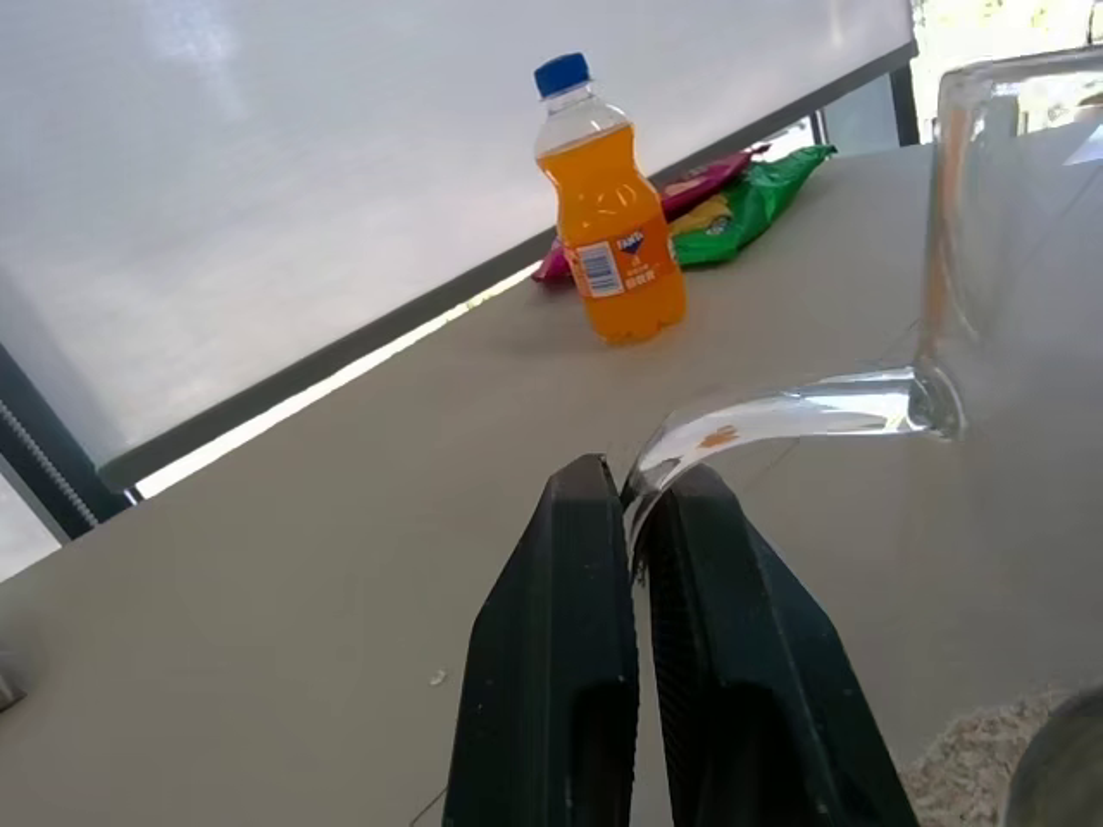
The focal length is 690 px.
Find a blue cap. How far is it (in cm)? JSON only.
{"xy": [562, 74], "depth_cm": 36.6}
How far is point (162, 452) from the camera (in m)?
0.615
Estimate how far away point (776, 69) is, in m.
1.075
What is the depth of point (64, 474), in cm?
57.9
